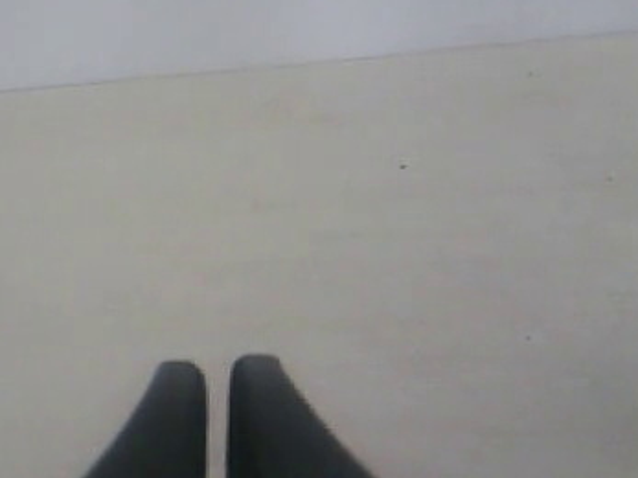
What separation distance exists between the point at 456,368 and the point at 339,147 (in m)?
0.20

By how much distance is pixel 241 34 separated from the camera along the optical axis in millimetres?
651

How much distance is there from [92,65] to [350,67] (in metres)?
0.19

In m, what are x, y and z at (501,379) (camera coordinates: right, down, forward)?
(0.073, 0.057, 0.380)

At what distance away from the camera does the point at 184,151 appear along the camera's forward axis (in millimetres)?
565

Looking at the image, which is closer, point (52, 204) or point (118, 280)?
point (118, 280)

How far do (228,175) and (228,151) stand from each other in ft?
0.10

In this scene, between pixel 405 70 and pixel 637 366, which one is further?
pixel 405 70

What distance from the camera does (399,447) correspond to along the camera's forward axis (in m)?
0.35

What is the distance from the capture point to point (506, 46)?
663 millimetres

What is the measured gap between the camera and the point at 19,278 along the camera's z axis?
0.46 meters

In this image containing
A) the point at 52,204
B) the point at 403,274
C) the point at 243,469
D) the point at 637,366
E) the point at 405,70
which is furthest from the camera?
the point at 405,70

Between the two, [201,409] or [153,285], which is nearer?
[201,409]

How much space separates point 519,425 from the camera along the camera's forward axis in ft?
1.18

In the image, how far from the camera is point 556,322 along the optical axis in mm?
407

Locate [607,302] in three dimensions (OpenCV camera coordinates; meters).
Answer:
(0.125, 0.028, 0.417)

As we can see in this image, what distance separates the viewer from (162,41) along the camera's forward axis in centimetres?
65.4

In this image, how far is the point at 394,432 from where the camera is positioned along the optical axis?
14.03 inches

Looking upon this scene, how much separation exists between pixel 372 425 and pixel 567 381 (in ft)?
0.27

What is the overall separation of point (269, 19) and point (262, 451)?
58.3 centimetres

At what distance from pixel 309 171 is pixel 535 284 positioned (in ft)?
0.52

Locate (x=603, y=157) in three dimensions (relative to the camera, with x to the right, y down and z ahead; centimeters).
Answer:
(15.6, -4.6, 52.4)

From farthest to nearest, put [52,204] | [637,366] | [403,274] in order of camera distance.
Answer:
1. [52,204]
2. [403,274]
3. [637,366]
